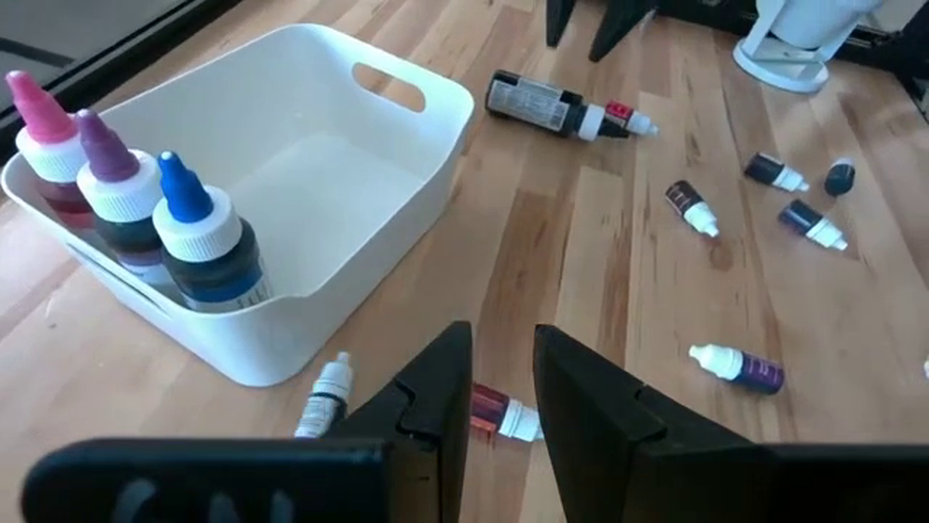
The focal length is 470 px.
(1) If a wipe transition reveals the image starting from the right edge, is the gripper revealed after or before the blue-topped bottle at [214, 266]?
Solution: Before.
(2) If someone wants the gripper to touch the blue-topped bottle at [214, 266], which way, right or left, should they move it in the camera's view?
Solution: Left.
